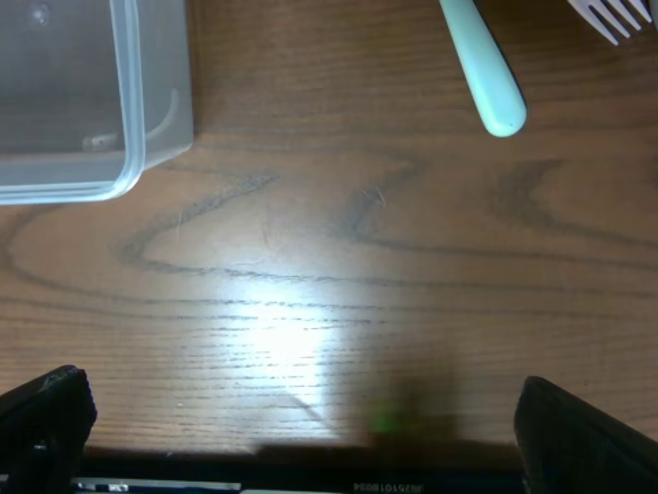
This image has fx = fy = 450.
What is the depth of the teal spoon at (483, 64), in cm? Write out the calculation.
True size ≈ 1.9 cm
Endpoints: (465, 72), (502, 57)
Size in pixels = √((502 - 465)² + (72 - 57)²) = 40 px
Depth = focal length × true size / size in pixels = 450 × 1.9 / 40 = 21.4 cm
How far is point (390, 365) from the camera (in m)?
0.287
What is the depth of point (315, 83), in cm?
24.5
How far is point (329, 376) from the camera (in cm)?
29.5
